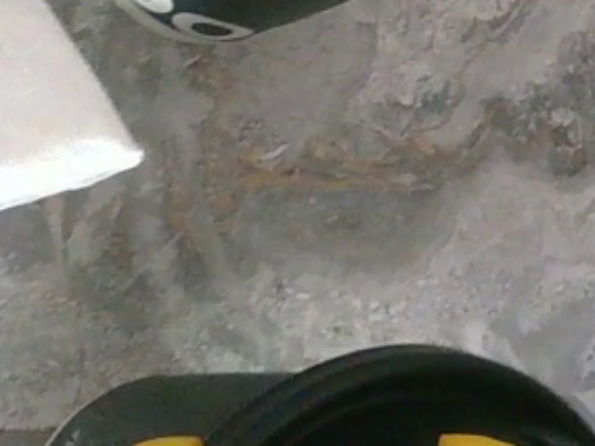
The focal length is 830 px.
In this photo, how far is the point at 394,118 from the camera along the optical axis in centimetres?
25.6

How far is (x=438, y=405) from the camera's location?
0.120 meters

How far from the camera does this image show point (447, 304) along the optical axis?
261 mm

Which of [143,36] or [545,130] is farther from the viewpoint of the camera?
[545,130]

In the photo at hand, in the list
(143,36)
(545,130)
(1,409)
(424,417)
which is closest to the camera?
(424,417)

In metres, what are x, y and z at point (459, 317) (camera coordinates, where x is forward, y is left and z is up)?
(0.263, -0.052, -0.030)

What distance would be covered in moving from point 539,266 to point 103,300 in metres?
0.152

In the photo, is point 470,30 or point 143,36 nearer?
point 143,36

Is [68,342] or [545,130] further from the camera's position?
[545,130]

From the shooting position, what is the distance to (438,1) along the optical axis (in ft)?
0.883

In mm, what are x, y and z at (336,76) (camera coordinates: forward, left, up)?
(246, -12, 44)

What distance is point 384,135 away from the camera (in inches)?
9.99

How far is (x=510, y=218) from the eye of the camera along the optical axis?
0.277 m

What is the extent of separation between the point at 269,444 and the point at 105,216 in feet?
0.381

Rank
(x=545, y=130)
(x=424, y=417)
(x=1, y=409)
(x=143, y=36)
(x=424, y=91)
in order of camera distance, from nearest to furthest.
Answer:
(x=424, y=417)
(x=1, y=409)
(x=143, y=36)
(x=424, y=91)
(x=545, y=130)

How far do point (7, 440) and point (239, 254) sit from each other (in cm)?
7.4

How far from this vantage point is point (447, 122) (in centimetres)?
26.7

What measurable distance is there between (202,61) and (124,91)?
0.96 inches

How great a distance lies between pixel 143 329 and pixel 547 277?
0.476 ft

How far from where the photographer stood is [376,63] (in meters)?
0.254

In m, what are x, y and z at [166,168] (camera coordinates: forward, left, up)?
(0.217, 0.034, 0.015)

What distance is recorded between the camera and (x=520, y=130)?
28.3 centimetres

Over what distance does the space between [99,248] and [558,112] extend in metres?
0.174
